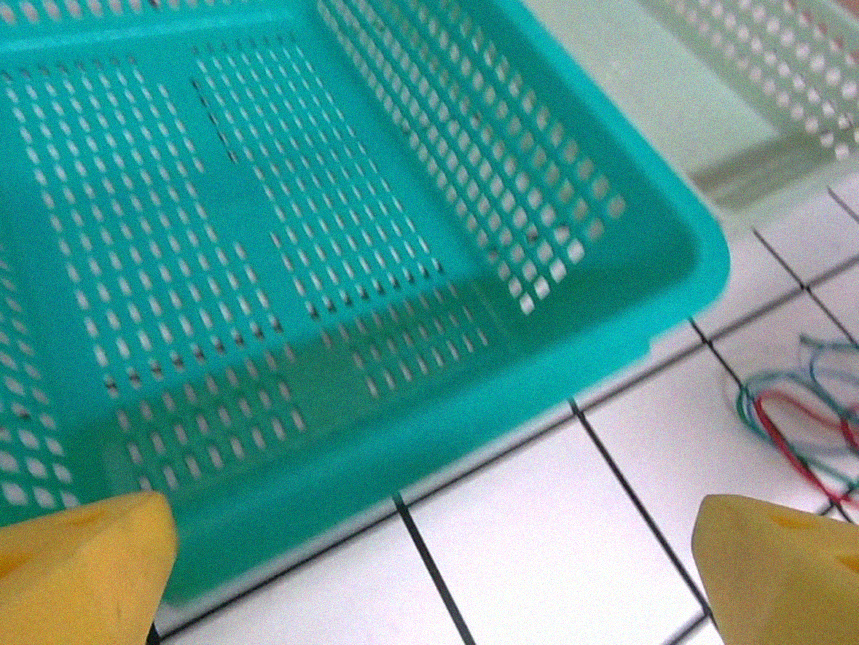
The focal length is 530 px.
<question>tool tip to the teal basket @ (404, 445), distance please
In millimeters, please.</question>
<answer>35</answer>
